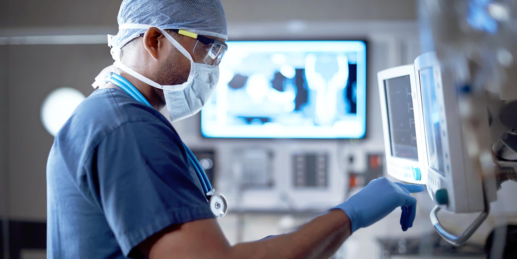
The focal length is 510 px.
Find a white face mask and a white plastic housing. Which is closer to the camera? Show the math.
White face mask: pixel (183, 92), depth: about 107.4 cm
White plastic housing: pixel (392, 160), depth: about 122.3 cm
Depths: 107.4 < 122.3
Closer: white face mask
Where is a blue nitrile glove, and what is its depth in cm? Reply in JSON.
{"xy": [381, 203], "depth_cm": 97.9}
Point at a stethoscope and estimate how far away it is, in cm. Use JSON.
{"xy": [206, 184], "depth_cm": 103.4}
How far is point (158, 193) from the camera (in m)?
0.80
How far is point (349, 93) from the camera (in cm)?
219.2
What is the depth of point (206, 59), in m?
1.08
